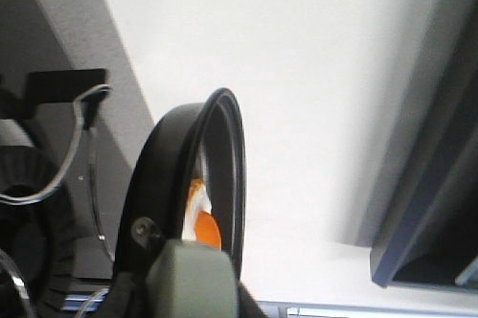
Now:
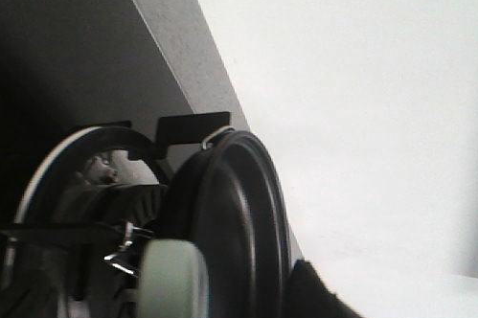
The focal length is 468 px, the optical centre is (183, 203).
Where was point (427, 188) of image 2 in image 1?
[311, 164]
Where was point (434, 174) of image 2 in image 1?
[317, 152]
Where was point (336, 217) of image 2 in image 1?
hidden
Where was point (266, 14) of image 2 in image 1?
out of view
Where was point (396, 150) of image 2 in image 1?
[284, 127]
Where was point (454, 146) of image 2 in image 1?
[335, 125]
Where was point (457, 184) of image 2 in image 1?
[337, 161]
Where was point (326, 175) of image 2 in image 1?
hidden
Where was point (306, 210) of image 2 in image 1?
hidden
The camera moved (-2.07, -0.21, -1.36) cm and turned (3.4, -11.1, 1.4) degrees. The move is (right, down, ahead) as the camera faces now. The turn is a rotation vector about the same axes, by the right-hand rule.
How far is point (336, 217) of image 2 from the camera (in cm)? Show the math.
In image 1: hidden, so can't triangulate
Depth by eye ≈ 70.9 cm
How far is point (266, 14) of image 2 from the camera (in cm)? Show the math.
In image 1: out of view, so can't triangulate
Depth by eye ≈ 42.3 cm
